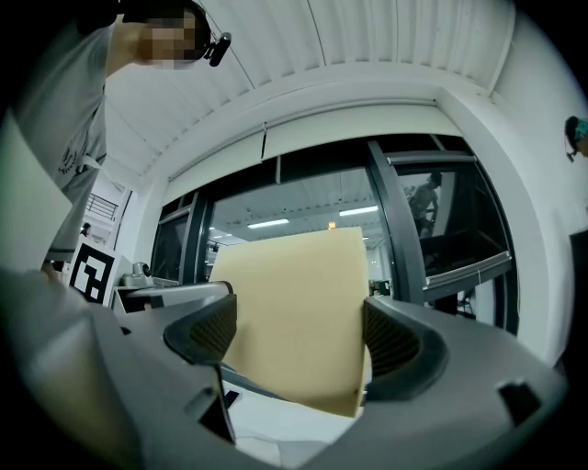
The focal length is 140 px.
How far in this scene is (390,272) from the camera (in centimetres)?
74.1

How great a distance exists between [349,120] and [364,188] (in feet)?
6.80

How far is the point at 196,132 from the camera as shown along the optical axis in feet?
3.74

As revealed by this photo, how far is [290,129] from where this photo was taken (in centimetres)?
100.4

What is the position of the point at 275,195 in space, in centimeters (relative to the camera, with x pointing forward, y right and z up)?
(283.1, -50.8, 78.4)

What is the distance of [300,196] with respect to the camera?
2.96m

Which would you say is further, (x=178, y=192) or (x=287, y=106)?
(x=178, y=192)

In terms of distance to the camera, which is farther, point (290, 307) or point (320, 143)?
point (320, 143)

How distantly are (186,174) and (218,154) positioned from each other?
560mm

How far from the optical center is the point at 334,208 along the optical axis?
10.961 feet

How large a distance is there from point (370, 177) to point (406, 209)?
42.5cm

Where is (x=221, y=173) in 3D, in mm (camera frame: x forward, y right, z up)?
(1102, -701, 528)

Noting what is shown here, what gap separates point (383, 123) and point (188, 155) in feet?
6.70

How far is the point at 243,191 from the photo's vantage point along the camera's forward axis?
4.445 feet

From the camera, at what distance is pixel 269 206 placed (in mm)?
3274

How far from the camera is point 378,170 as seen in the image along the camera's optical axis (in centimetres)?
74.2

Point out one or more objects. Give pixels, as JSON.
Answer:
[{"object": "book", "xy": [295, 312]}]

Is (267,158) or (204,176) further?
(204,176)
